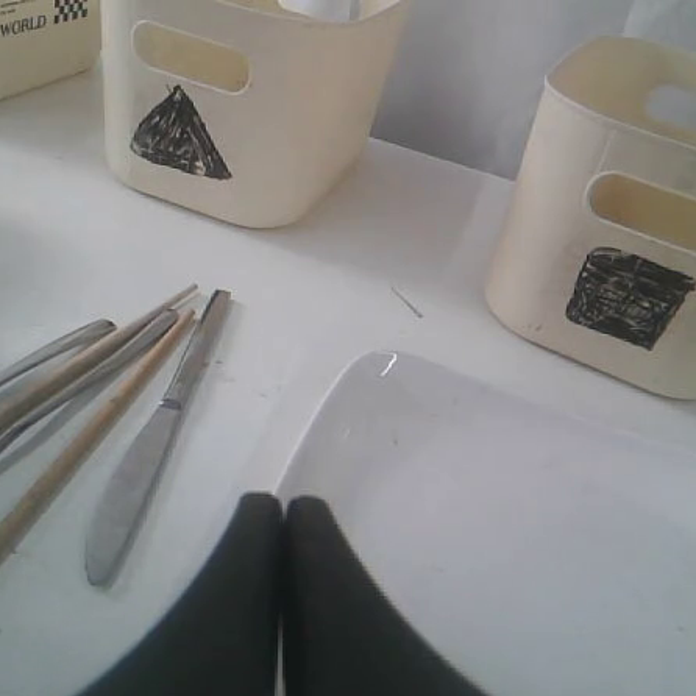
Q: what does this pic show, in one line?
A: A robot gripper over a white tabletop with some utensils, a white tray and cream bins marked with black shapes.
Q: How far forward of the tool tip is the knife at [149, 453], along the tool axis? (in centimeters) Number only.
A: 22.4
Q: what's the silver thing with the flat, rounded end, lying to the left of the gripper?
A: It's a metal table knife.
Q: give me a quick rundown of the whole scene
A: A dark gripper reaches over a white surface, with a shallow white tray on the right and a table knife, wooden sticks and other metal utensils on the left. Behind them are two cream plastic bins with handle slots, one marked with a scribbled black triangle and the other with a black square. Part of another cream container with printed text shows in the top left corner.
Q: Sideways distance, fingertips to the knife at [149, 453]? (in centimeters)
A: left 6.2
